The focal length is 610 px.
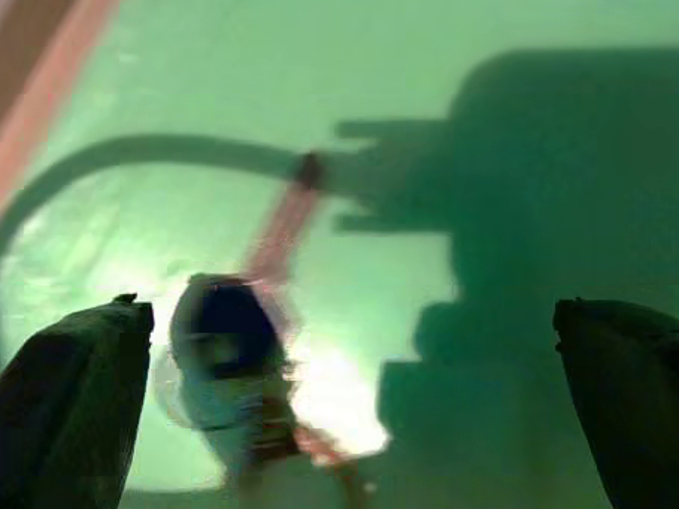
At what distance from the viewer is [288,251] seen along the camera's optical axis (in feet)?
0.397

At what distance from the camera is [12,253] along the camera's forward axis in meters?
0.124

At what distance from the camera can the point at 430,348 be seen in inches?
4.56

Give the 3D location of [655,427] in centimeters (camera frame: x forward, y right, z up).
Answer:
(7.9, 4.1, -2.3)

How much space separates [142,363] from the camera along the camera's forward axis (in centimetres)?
9.8

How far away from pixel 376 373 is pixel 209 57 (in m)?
0.072

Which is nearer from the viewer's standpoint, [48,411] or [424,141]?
[48,411]

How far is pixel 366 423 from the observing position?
0.115 metres

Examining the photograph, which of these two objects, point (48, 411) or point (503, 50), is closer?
point (48, 411)

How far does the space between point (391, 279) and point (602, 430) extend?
0.150 ft

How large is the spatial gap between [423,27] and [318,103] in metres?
0.026

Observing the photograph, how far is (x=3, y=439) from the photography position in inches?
2.42

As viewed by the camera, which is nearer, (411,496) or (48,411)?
(48,411)

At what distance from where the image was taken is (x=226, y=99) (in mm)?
123

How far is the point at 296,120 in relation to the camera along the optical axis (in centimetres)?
12.2

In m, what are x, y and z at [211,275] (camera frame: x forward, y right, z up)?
(0.122, -0.026, -0.004)

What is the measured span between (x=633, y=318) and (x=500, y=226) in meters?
0.035

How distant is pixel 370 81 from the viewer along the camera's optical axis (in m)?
0.122

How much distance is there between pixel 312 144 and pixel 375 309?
3.6 centimetres

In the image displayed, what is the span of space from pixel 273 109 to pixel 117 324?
0.057 meters

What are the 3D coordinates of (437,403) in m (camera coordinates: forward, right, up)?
(0.113, 0.018, -0.028)
